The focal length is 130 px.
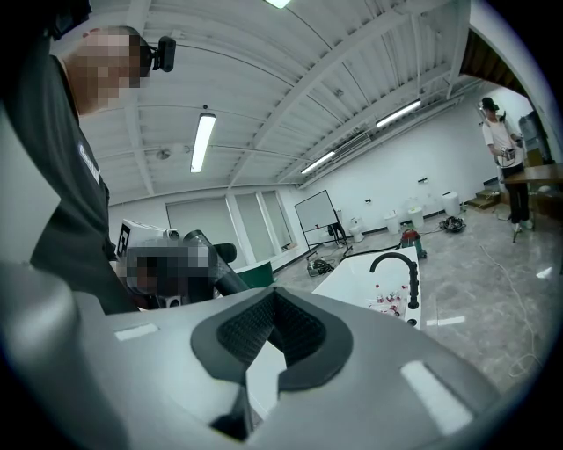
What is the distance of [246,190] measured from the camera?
13.445 ft

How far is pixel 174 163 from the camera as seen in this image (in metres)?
2.077

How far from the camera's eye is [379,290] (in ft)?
3.333

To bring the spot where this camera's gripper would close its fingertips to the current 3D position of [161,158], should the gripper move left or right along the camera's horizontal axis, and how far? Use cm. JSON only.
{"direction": "left", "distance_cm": 162.1}

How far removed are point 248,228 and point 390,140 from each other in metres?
5.139

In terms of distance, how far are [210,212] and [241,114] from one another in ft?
8.272

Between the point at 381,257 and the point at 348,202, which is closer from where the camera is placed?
the point at 381,257

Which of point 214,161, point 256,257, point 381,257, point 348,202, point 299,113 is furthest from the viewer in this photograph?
point 348,202

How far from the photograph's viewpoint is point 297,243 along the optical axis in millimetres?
4635

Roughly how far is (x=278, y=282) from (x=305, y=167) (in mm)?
3355

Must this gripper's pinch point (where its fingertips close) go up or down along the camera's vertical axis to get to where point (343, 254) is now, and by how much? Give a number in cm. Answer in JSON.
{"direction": "down", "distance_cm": 81.4}

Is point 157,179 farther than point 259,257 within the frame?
No

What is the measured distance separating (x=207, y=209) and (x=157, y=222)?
1280 millimetres

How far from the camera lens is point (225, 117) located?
163.5 centimetres

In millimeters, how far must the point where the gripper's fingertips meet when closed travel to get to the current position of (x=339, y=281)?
1338

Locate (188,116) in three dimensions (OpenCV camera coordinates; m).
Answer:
(-1.237, -1.448, 1.334)

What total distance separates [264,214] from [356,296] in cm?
354.1

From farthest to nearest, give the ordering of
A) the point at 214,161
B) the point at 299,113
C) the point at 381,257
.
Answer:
the point at 214,161 → the point at 299,113 → the point at 381,257

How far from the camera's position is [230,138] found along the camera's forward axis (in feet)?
6.954

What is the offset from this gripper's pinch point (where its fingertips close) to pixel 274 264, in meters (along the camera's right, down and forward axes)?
(-0.132, 1.261, 3.779)

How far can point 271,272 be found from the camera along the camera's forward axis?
314.6 cm

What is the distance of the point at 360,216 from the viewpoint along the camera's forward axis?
421.9 cm

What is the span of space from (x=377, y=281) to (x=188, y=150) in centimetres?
289.3

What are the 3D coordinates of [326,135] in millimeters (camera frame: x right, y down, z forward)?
(1230, -2190, 2946)

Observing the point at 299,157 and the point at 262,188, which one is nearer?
the point at 299,157

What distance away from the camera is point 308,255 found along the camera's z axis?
175.87 inches

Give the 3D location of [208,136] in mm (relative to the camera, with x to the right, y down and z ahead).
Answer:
(-947, -1155, 1510)
